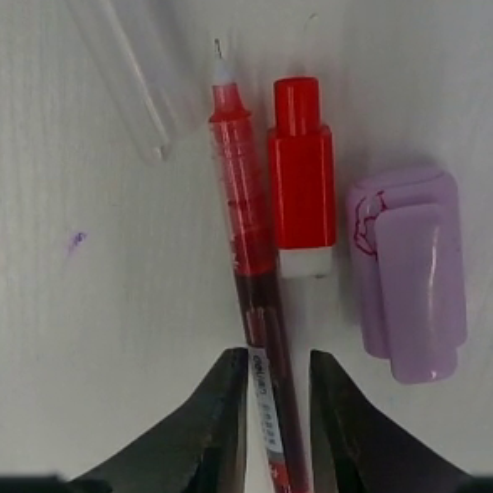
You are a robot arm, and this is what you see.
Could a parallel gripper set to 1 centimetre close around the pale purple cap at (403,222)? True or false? False.
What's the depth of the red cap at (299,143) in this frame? 12.9 centimetres.
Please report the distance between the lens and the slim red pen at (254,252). 14.0 centimetres.
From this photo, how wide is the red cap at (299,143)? 1.2 centimetres.
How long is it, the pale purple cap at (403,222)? 4.6 centimetres.
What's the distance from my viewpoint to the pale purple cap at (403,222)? 13.0 centimetres.
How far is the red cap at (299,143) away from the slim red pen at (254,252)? 2.6 centimetres.
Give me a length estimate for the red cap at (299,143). 3.4 centimetres.
